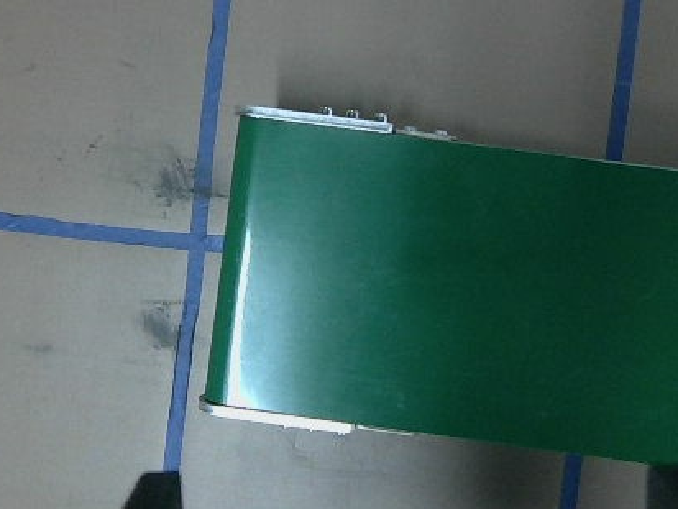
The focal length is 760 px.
| the spot at pixel (532,432) depth from viewpoint | 38.9 cm |
| camera-to-spot at pixel (457,348) distance | 38.9 cm |
| camera-to-spot at pixel (376,394) distance | 39.3 cm |
